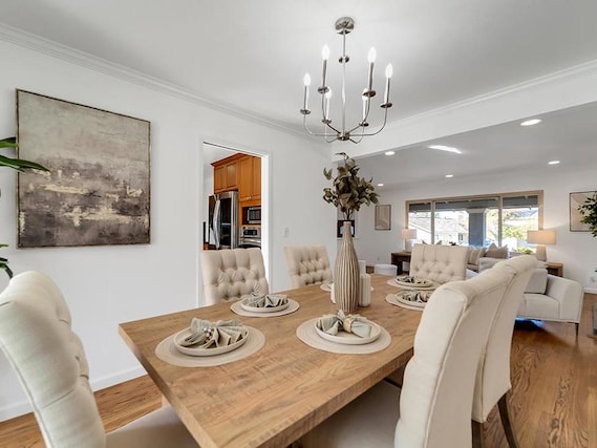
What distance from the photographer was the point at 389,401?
111 centimetres

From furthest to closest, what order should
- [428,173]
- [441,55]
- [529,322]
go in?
[428,173]
[529,322]
[441,55]

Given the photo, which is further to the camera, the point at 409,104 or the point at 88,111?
the point at 409,104

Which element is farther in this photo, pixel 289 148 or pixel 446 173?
pixel 446 173

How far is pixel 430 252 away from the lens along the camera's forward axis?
2.47 metres

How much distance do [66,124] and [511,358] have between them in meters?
4.14

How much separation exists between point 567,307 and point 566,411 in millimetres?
1726

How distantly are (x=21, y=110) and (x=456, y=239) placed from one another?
8.06 metres

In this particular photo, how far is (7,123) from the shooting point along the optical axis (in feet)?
5.59

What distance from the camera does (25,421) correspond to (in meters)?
1.70

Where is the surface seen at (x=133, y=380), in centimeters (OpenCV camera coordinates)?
(-131, 124, 217)

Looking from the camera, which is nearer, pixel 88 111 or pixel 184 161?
pixel 88 111

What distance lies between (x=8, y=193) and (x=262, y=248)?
2069 mm

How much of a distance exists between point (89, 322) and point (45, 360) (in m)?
1.79

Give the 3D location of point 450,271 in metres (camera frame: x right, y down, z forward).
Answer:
(1.27, 0.40, 2.32)

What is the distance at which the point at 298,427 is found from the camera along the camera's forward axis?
646 millimetres

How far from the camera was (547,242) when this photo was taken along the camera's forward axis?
5459 millimetres

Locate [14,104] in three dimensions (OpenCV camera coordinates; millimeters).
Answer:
(-1800, -756, 1717)

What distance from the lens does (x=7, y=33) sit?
5.44 feet

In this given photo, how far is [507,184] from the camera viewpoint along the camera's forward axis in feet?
20.5

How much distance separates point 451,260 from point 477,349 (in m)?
1.56

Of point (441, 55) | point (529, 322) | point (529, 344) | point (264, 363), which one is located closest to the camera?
point (264, 363)

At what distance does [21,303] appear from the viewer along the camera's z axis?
1.76ft
